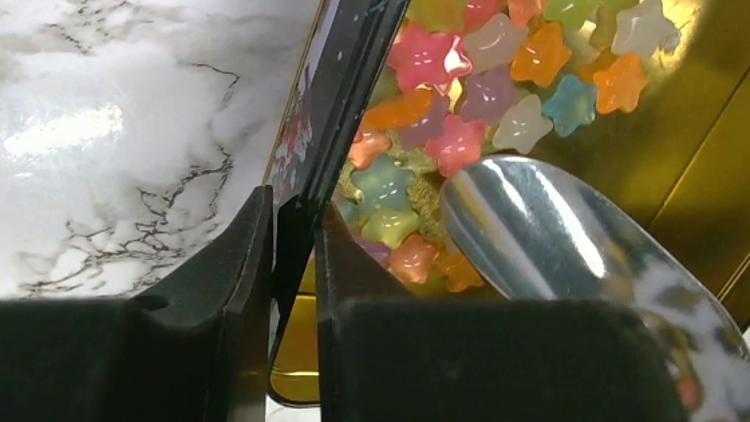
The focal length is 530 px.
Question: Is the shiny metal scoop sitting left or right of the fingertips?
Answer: Right

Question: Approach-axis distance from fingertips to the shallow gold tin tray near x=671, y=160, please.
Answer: 1.8 inches

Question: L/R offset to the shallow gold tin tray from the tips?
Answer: Right: 5.7 inches

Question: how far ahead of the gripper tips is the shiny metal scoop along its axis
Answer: 0.3 inches

